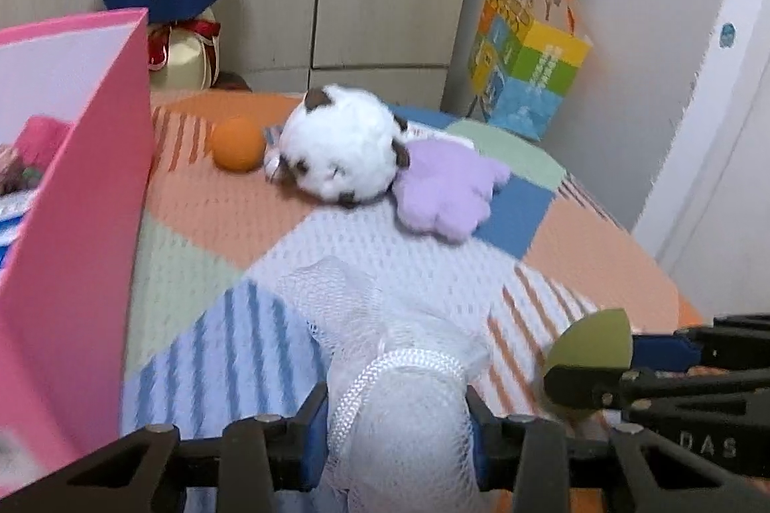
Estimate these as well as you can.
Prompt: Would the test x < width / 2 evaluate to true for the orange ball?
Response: Yes

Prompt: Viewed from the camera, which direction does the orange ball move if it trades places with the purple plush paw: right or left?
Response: Right

